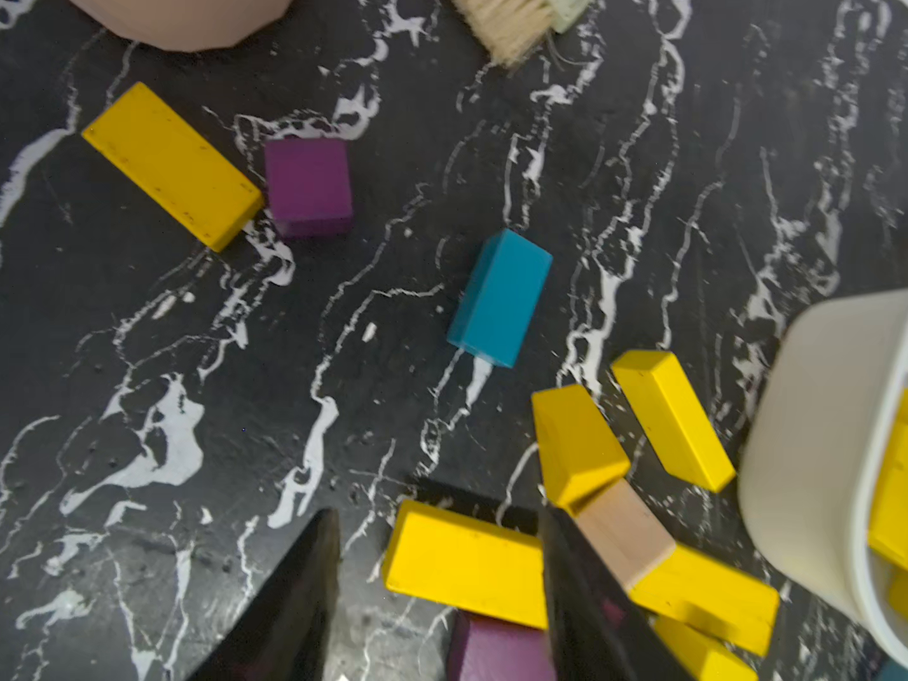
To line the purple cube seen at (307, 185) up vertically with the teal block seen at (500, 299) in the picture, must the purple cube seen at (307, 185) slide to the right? yes
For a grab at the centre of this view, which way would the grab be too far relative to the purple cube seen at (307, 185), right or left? right
